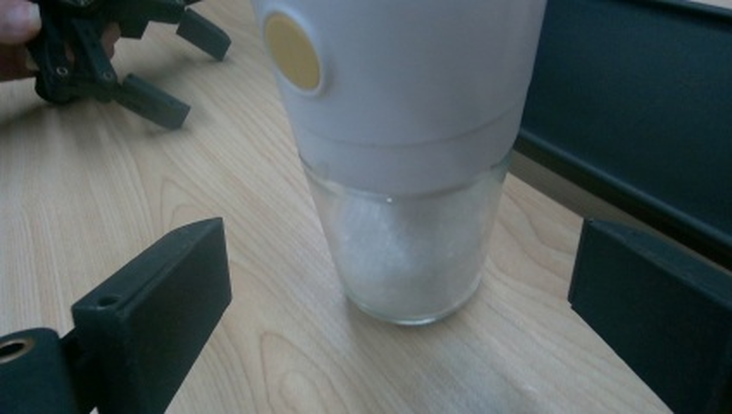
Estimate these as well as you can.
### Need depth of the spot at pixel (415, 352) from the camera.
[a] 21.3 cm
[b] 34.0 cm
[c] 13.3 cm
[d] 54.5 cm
c

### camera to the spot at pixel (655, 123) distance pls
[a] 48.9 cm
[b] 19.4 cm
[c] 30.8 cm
b

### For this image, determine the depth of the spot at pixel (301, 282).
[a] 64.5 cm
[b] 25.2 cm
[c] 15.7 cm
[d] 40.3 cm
c

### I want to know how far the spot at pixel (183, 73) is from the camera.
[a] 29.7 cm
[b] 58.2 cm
a

